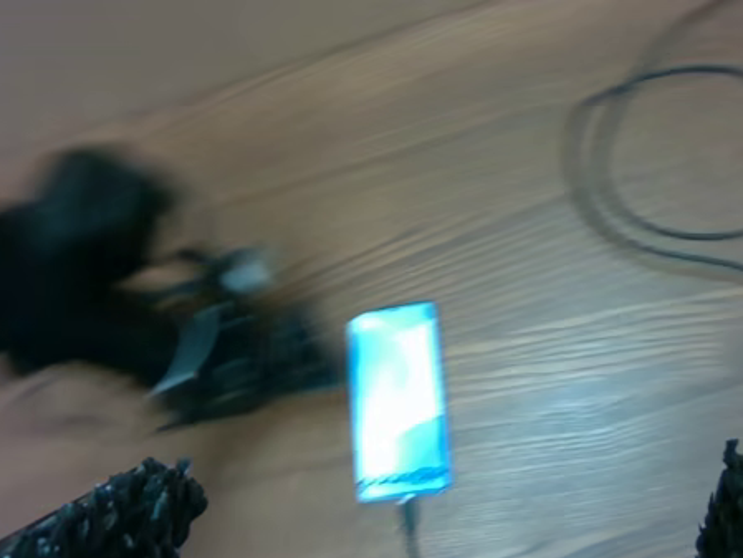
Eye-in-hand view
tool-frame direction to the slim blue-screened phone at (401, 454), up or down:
down
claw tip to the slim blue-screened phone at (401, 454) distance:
14.3in
